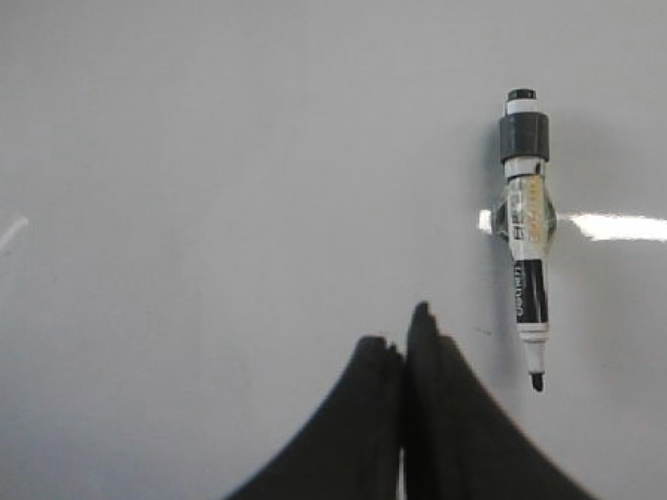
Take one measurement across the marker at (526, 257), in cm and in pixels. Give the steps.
True span ≈ 12.4 cm
Edge pixels: (526, 90), (526, 359)
Span in the image = 359 - 90 = 269 px
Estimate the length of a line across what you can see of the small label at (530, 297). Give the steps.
True span ≈ 2.8 cm
Edge pixels: (529, 259), (532, 322)
Span in the image = sqrt((532 - 529)^2 + (322 - 259)^2) = 63 px
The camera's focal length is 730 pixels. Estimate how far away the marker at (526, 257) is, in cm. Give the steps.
Distance = focal length * true span / span in the image = 730 * 12.4 / 269 = 33.7 cm
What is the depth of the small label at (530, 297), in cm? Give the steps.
Distance = focal length * true span / span in the image = 730 * 2.8 / 63 = 32.4 cm
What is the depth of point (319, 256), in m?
0.36
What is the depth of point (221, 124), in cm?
36.3
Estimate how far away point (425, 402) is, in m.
0.10
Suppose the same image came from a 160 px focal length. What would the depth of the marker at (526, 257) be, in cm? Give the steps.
Distance = focal length * true span / span in the image = 160 * 12.4 / 269 = 7.4 cm
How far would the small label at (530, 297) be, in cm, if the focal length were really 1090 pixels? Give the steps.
Distance = focal length * true span / span in the image = 1090 * 2.8 / 63 = 48.4 cm
